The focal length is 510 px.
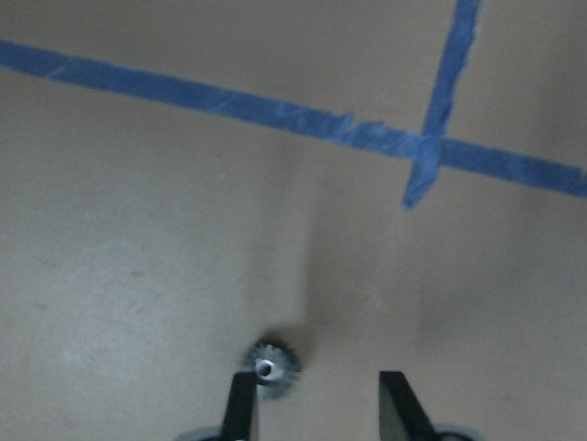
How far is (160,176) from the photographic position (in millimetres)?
188

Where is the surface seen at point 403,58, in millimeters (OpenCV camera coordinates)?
(39, -57, 182)

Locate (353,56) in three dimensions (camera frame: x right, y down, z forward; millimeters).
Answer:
(21, -59, 182)

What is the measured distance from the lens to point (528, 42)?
18.0 centimetres

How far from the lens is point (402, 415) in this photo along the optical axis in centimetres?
12.9

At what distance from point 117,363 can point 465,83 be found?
0.167 m

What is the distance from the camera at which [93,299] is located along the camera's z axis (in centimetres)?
19.5

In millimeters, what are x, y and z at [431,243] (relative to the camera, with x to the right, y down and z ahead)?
(51, 8, 189)

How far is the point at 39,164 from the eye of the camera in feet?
0.620

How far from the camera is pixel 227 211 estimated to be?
0.621 feet

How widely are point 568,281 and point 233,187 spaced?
0.421 ft

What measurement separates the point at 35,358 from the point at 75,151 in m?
0.083

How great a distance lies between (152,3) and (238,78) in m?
0.041

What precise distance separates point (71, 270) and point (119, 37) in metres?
0.089

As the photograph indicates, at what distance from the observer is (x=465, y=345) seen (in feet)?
0.634

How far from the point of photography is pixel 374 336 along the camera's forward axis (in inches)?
7.62

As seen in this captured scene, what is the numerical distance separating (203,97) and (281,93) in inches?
1.12

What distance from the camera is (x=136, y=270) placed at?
0.193m
